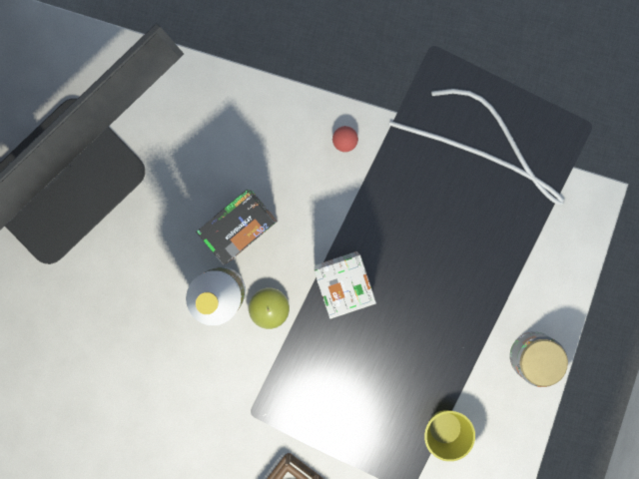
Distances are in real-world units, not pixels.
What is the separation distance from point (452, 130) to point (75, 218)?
1.940 feet

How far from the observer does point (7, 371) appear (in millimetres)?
2353

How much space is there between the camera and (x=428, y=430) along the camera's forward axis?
231.5cm

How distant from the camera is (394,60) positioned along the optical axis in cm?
295.7

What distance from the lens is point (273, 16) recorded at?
2955mm

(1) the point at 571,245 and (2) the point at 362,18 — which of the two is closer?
(1) the point at 571,245

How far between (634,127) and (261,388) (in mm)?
1026

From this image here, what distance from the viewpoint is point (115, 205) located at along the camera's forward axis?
2338 mm

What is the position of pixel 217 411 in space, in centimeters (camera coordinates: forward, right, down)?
(235.4, -15.7, 26.4)

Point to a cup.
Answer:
(449, 436)

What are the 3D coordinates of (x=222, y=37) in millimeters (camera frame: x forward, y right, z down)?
(2955, -188, -390)

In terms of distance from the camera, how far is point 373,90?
2.958m

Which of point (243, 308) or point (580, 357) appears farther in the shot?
point (580, 357)

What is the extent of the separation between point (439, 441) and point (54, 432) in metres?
0.591

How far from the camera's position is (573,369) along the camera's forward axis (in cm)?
297.0

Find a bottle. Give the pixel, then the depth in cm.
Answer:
(216,295), 207.3 cm

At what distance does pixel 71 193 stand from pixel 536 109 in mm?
721

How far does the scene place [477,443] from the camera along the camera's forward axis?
235.6cm
